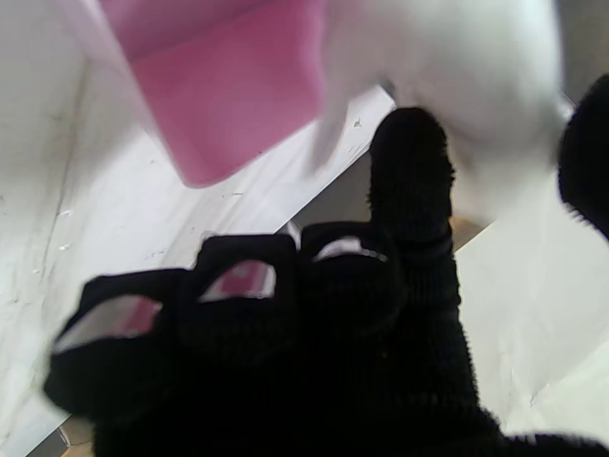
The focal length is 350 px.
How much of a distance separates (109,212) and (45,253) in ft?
0.12

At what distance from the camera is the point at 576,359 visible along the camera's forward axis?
1.267ft

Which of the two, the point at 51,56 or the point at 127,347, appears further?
the point at 51,56

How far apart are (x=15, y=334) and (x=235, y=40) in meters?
0.24

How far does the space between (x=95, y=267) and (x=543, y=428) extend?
490 millimetres

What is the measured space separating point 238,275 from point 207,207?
0.717 feet

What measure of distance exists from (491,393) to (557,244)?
0.666 feet

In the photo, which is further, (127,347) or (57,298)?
(57,298)

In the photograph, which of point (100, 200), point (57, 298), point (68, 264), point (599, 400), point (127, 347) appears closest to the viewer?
point (127, 347)

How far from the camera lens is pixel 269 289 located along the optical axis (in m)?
0.08

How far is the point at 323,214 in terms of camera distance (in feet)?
1.59

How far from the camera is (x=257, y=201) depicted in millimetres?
350

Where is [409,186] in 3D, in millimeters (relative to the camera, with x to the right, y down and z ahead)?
(32, -13, 102)

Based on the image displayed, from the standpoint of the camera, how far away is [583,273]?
15.71 inches

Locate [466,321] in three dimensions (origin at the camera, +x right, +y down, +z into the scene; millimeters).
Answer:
(204, 117, 420)

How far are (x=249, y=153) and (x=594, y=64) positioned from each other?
1.773ft

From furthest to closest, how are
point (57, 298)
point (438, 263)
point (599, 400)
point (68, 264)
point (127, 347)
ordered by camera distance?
point (599, 400)
point (57, 298)
point (68, 264)
point (438, 263)
point (127, 347)

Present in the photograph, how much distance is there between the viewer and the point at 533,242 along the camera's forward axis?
0.42 meters

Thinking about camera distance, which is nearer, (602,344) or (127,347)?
(127,347)

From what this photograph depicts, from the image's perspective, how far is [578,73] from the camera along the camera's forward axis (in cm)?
43.3

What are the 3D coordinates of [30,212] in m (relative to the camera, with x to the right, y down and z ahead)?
(-0.125, -0.007, 0.168)

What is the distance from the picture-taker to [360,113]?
350mm

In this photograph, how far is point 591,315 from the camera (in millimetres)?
390
